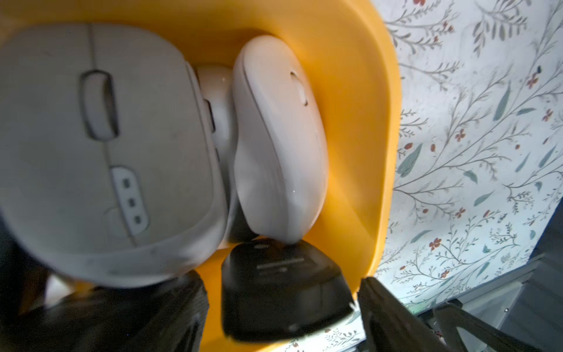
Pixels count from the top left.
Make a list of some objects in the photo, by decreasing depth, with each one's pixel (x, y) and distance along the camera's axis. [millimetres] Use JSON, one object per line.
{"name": "white computer mouse", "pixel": [281, 165], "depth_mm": 81}
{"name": "white computer mouse", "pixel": [111, 176], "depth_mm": 59}

